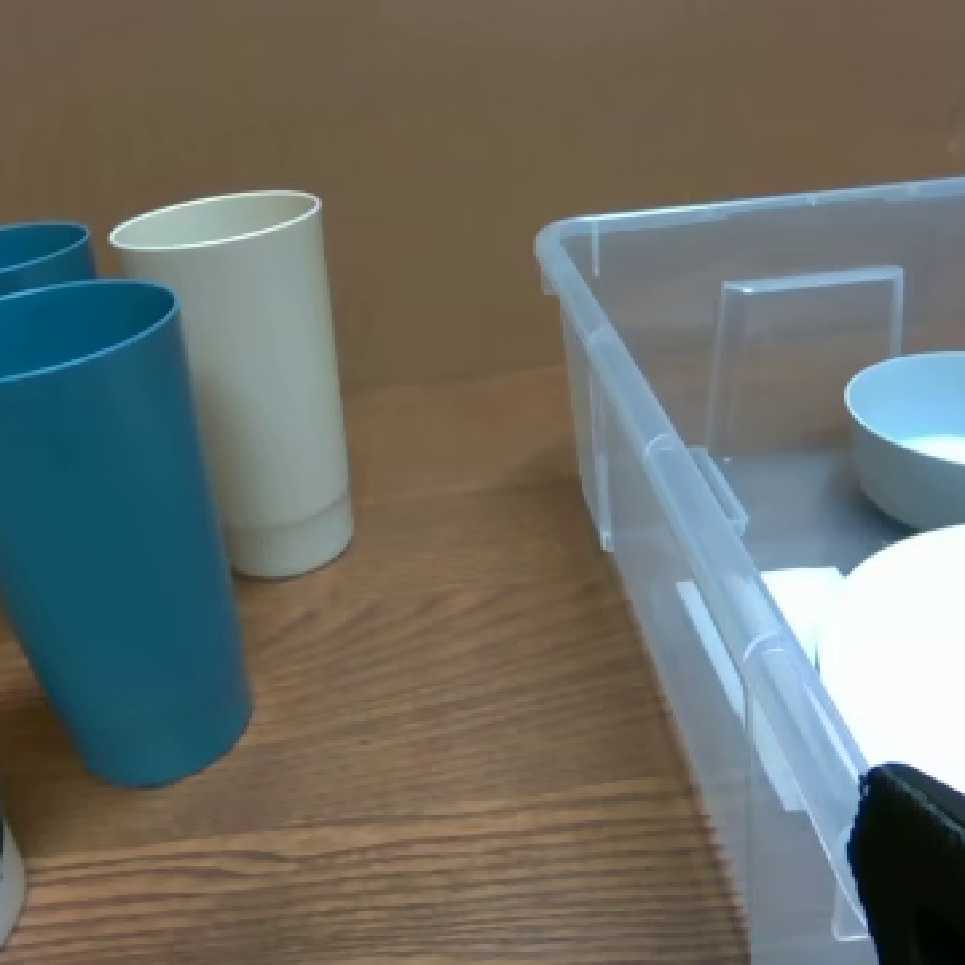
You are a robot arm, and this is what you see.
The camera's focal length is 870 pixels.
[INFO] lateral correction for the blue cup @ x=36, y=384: Left by 4.2 in.
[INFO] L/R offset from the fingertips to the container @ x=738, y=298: Right by 6.0 in.
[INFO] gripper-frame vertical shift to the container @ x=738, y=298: Down by 1.4 in.
